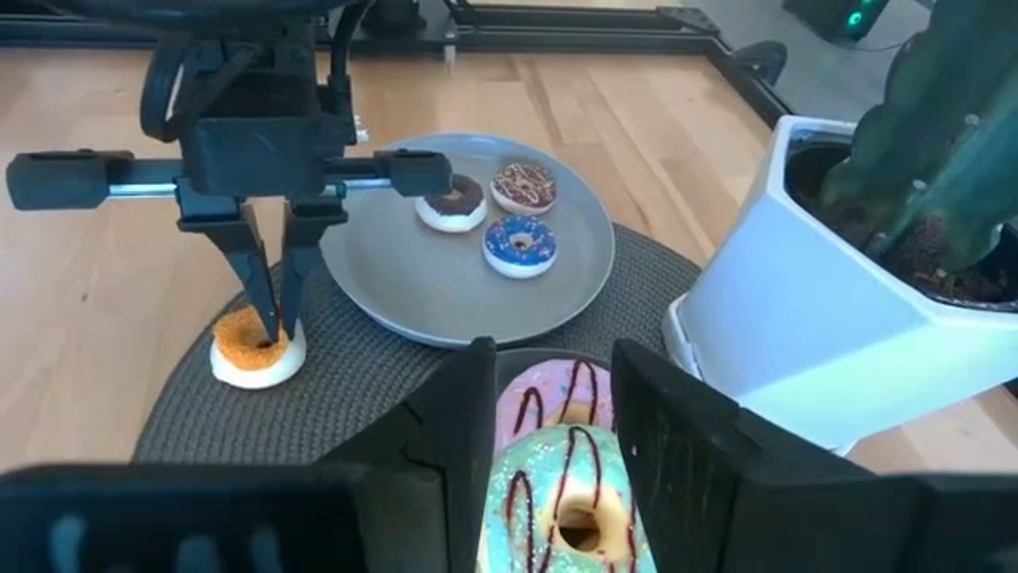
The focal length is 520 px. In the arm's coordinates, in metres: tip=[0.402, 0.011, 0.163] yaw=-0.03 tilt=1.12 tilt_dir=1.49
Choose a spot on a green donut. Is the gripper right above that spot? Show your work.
Green donut: at (555, 495)
Going straight down, the gripper lands at: (508, 540)
Offset right in the picture ≈ 0.019 m
Offset up in the picture ≈ 0.018 m
Picture right, in the arm's axes = (cos(yaw), sin(yaw)) = (cos(-0.03), sin(-0.03)) = (1.000, -0.030)
Picture up, in the arm's axes = (-sin(yaw), cos(yaw)) = (0.030, 1.000)
Move = offset right · picture right + offset up · picture up = 0.019 · (1.000, -0.030) + 0.018 · (0.030, 1.000) = (0.020, 0.017) m
Goal = tip + move = (0.402, 0.011) + (0.020, 0.017) = (0.422, 0.028) m
Length of the move = √(0.020² + 0.017²) = 0.026 m
Lined up (within 0.02 m)? 0.026 ≥ 0.02, so no
